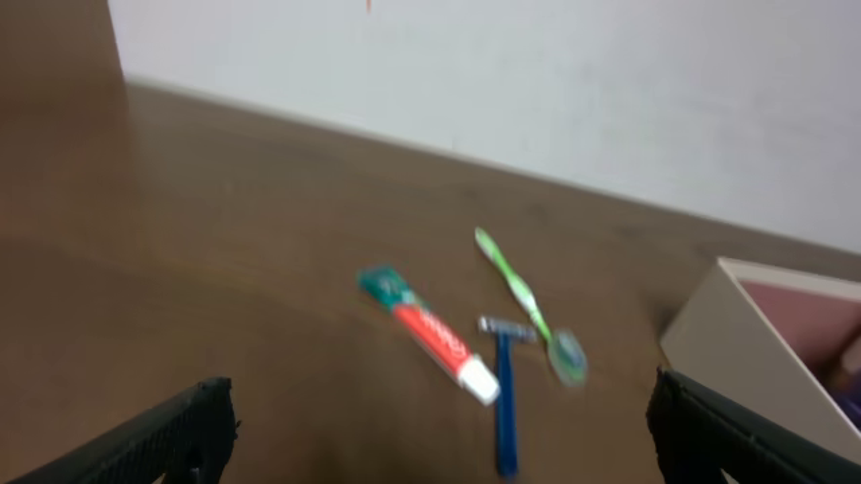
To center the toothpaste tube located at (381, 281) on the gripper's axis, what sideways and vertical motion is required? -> 43 millimeters to the left, 111 millimeters down
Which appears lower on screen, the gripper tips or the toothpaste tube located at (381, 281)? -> The gripper tips
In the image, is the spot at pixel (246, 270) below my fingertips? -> No
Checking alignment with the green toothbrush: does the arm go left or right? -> Right
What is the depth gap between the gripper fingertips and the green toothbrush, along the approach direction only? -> 176 millimeters
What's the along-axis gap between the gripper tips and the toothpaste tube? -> 232 millimeters
